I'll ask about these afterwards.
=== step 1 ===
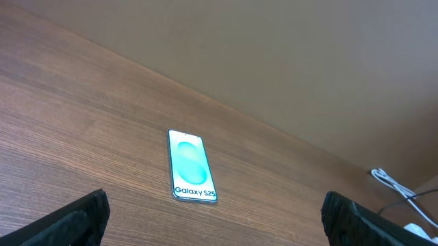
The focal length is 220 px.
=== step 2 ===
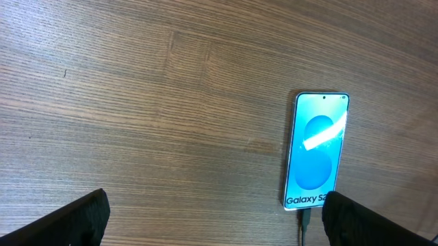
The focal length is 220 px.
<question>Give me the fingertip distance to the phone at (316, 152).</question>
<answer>That's about 20.5 cm.</answer>
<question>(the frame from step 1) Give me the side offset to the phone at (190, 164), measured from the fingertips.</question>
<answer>Just about 4.6 cm to the left.</answer>
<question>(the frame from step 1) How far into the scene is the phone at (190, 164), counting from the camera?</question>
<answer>Somewhere near 35.6 cm.</answer>
